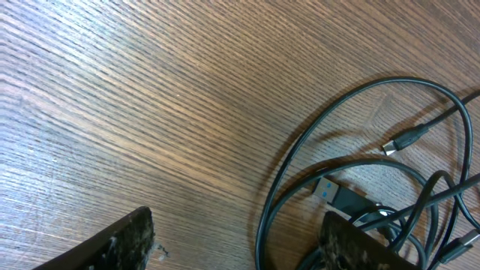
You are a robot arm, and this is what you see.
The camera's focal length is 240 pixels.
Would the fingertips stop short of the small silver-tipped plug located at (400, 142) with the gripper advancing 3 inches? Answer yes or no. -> no
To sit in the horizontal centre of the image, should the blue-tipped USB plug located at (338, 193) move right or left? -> left
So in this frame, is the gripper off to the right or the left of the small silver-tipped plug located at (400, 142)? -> left
